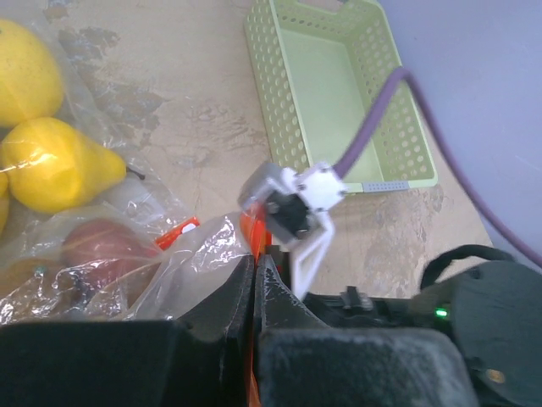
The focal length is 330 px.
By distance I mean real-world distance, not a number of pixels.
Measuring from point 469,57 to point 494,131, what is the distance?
139mm

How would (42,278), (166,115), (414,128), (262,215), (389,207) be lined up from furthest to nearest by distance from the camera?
(389,207) > (414,128) > (166,115) > (42,278) > (262,215)

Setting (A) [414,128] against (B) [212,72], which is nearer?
(B) [212,72]

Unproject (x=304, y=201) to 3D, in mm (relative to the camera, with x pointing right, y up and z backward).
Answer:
(14, 2, -156)

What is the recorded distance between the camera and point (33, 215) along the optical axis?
275 millimetres

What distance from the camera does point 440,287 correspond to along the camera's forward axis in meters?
0.149

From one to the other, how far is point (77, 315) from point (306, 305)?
18.7 centimetres

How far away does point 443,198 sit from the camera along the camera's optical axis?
572mm

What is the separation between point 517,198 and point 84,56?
2.280 feet

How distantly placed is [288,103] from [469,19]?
0.428m

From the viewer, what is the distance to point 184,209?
1.133 ft

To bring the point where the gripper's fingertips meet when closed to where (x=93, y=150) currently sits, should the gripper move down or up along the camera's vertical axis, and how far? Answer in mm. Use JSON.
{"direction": "up", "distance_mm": 71}

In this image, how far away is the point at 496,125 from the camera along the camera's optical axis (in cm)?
57.5

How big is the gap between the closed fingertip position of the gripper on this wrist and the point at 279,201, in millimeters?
30

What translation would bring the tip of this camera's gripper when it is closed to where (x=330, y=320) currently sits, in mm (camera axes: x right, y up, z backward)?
(40, -39, -38)

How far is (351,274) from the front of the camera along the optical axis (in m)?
0.427

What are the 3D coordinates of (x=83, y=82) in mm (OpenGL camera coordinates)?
(-195, 126, -331)

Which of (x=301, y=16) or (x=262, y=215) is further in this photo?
(x=301, y=16)

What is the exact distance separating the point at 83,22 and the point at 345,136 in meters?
0.355

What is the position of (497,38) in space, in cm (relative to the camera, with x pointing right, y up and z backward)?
(36.6, 27.6, -53.7)

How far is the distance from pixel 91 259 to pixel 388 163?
0.409 metres

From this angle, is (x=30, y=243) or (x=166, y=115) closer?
(x=30, y=243)

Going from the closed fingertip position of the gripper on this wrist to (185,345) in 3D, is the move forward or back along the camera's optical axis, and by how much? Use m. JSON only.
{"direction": "back", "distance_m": 0.110}

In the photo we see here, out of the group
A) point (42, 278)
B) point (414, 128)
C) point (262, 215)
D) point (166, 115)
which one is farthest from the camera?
point (414, 128)

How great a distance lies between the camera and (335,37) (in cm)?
53.3

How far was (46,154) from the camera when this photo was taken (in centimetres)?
24.2

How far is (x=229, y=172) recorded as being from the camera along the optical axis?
1.258 ft
